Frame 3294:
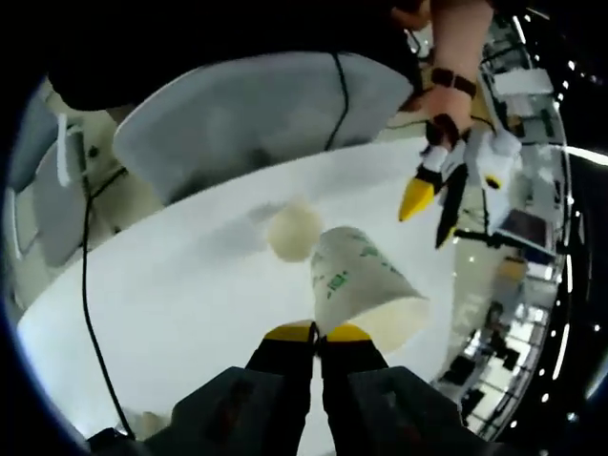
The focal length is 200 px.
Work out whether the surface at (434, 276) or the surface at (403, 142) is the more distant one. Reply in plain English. That's the surface at (434, 276).
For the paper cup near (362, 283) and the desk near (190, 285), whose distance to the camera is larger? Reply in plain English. That would be the desk.
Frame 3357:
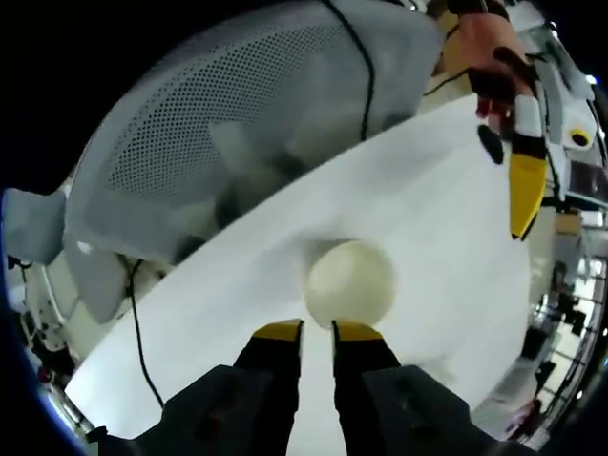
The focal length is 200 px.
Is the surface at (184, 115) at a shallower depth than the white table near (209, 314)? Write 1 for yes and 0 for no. 1
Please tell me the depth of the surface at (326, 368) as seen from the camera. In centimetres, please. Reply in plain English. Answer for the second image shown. The surface at (326, 368) sits about 24.5 cm away.
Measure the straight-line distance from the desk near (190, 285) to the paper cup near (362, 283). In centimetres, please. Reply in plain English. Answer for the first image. It's about 29.6 cm.
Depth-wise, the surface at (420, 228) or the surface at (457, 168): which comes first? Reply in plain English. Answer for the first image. The surface at (457, 168) is closest.
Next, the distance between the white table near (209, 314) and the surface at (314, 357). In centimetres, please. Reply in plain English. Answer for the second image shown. I'd say 15.3 cm.
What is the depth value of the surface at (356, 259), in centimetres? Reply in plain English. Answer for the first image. That's 10.9 cm.
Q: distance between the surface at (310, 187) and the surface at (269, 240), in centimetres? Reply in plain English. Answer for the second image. Roughly 7.7 cm.
